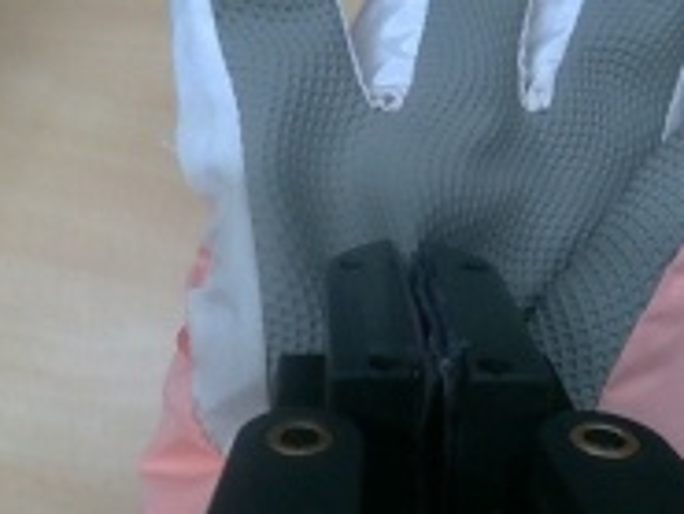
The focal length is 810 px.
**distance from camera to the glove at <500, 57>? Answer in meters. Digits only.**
0.144

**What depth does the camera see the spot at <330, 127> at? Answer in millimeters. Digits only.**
134

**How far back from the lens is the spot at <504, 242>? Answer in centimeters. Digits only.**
13.2

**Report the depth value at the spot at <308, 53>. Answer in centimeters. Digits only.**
13.4

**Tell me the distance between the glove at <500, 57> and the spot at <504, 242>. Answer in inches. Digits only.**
1.4

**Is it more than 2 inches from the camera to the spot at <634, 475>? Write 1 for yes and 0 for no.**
1

